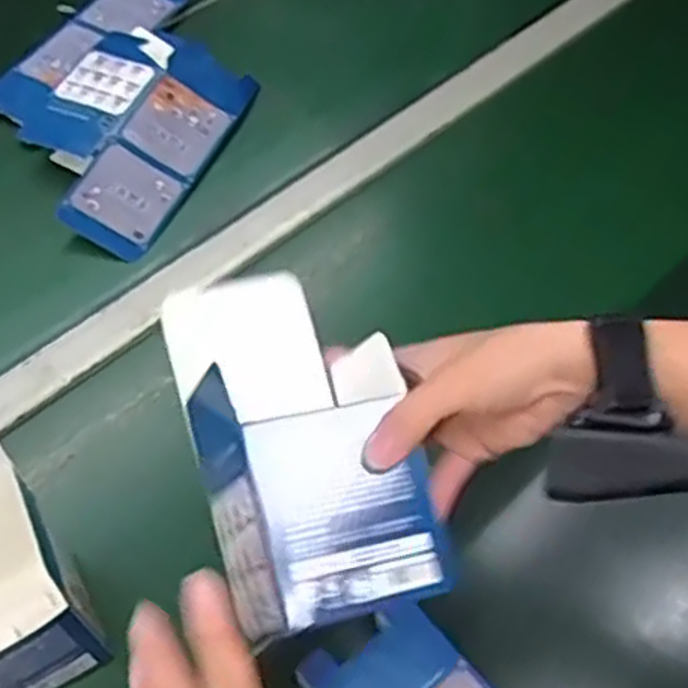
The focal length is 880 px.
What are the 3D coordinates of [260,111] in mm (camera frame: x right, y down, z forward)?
(-78, -216, 817)

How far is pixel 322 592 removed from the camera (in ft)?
1.22

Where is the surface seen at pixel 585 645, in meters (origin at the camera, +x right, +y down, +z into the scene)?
(0.191, 0.238, 0.694)

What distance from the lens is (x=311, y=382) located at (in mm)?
479

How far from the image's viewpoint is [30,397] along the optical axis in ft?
2.12

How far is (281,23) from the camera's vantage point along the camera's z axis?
3.353 feet

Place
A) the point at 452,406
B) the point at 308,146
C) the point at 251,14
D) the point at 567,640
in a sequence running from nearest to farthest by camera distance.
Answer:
the point at 452,406
the point at 567,640
the point at 308,146
the point at 251,14

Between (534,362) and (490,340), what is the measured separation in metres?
0.02

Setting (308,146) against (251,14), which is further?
(251,14)

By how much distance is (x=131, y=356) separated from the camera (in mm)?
668

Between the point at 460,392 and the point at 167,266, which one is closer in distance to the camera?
the point at 460,392

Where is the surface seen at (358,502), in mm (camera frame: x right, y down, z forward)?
(6, 71, 394)

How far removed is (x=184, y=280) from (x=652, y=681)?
0.49 meters

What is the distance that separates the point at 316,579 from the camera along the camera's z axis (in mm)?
374

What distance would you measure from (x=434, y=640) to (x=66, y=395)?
12.70 inches

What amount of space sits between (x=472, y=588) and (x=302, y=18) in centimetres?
68.0

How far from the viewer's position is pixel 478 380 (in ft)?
1.33

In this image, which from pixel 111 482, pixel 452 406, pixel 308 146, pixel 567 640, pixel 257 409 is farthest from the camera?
pixel 308 146

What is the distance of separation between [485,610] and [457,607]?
0.91 inches

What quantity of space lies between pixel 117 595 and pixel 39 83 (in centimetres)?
46.8

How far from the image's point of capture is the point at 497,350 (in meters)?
0.41

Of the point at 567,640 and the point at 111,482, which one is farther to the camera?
the point at 567,640

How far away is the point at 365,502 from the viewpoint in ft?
1.29
